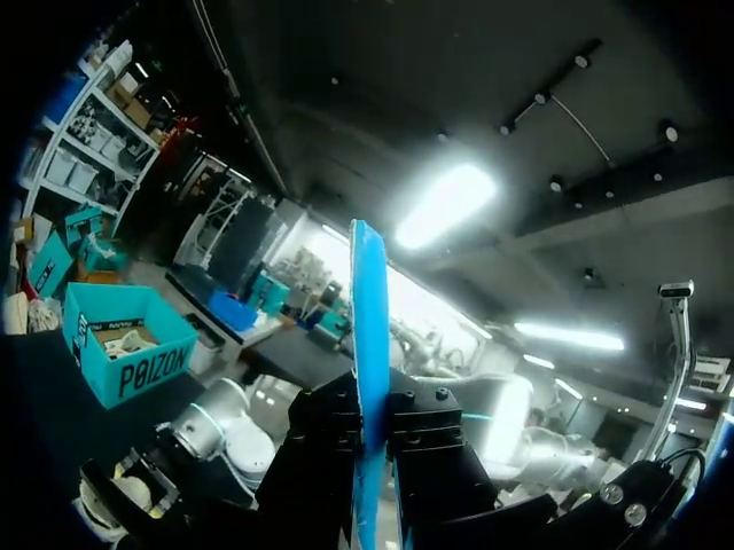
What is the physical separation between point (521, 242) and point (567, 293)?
1.55 metres

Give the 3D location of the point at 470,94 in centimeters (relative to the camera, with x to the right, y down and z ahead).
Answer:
(87.7, -170.4, 156.9)

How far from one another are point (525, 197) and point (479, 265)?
6.990 feet

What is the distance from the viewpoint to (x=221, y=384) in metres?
0.41

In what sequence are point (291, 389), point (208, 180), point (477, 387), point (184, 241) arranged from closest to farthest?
point (477, 387) → point (291, 389) → point (184, 241) → point (208, 180)

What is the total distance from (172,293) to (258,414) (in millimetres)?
1015

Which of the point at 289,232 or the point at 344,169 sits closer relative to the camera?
the point at 344,169

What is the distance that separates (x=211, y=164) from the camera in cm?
392.1

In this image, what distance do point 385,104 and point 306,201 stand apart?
4520mm

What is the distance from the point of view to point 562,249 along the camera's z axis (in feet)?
8.17

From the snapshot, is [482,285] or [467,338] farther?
[467,338]

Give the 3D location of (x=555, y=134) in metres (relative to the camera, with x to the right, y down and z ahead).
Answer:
(1.558, -1.269, 1.335)

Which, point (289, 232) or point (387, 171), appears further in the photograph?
point (289, 232)

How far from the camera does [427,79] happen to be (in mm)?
1667

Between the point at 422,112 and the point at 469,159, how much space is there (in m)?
0.75

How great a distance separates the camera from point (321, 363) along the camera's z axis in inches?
68.98

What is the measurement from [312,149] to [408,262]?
11.216 ft

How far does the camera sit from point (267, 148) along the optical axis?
173.07 inches

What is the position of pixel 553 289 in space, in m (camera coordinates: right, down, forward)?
(3.049, 0.115, 3.299)

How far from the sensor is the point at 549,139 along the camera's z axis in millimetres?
1425

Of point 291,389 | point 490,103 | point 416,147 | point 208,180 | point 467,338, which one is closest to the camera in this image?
point 291,389

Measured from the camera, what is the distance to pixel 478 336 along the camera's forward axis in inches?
228.00

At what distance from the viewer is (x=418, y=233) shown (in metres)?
3.36
